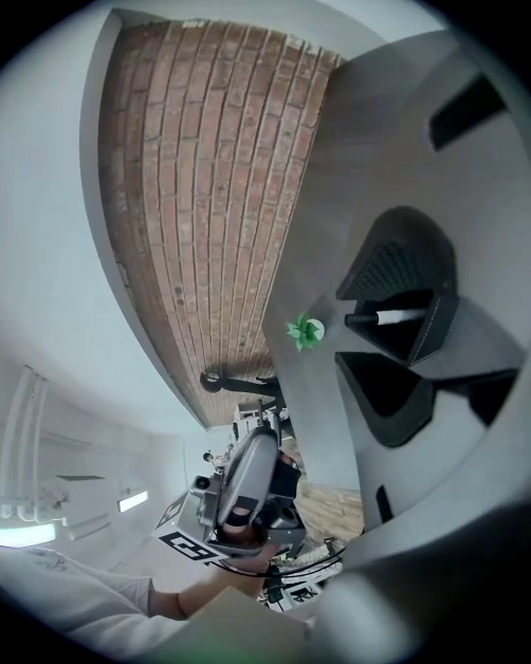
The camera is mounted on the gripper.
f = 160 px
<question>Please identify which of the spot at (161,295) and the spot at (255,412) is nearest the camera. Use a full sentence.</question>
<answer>Of the spot at (161,295) and the spot at (255,412), nearest the camera position is the spot at (161,295).</answer>
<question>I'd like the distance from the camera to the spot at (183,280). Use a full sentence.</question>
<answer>The z-distance from the camera to the spot at (183,280) is 640 mm.</answer>
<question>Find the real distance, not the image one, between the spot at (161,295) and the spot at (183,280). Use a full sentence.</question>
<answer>The estimated distance from the spot at (183,280) to the spot at (161,295) is 144 mm.</answer>
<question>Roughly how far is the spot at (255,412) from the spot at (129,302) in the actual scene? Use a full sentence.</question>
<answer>Between the spot at (255,412) and the spot at (129,302), the distance is 2430 mm.</answer>
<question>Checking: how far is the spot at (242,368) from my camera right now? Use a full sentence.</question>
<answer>In camera coordinates, the spot at (242,368) has a depth of 1424 mm.</answer>
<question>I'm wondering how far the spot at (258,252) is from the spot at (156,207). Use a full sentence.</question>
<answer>The distance from the spot at (156,207) to the spot at (258,252) is 423 mm.</answer>
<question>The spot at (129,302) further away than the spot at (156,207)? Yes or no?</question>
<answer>yes</answer>
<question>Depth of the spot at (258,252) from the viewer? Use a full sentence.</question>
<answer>From where the picture was taken, the spot at (258,252) is about 621 mm away.</answer>
